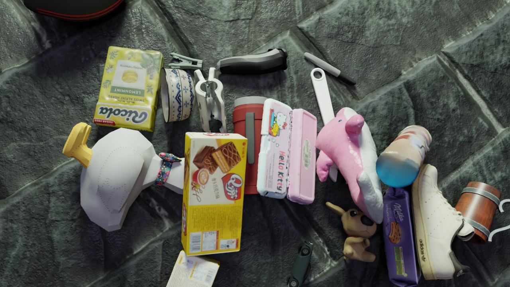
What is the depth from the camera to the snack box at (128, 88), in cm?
79.1
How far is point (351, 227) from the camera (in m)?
0.699
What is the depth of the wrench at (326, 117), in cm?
82.4
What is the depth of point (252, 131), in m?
0.715
